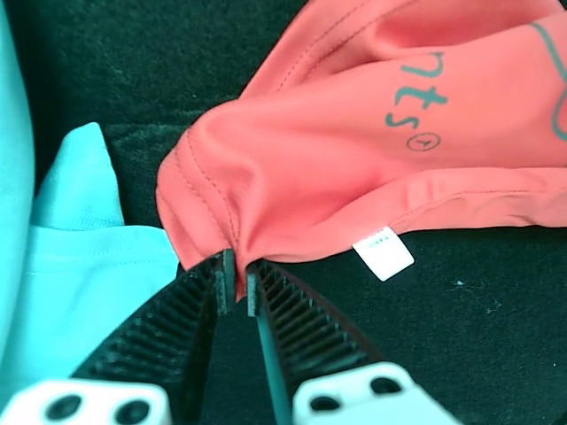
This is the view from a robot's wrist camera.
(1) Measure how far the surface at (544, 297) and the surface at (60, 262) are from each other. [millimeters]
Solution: 242
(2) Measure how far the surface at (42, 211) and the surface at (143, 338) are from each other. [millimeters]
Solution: 127
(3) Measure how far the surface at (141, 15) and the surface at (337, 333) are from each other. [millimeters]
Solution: 151
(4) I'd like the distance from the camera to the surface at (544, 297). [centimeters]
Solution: 21.0
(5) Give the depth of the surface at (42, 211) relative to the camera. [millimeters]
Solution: 186
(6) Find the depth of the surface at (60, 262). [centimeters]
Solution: 18.7
